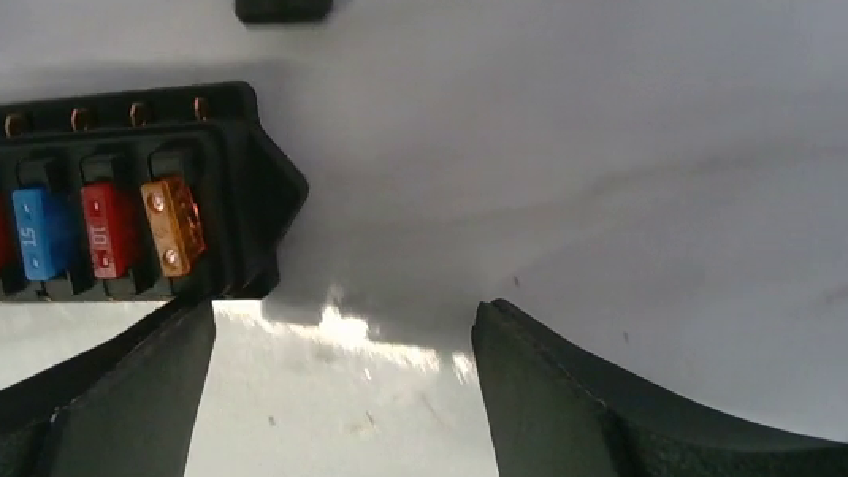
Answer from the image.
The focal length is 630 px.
Is 10 centimeters more than the distance from the fingertips to the fuse box seen at (81, 208)? yes
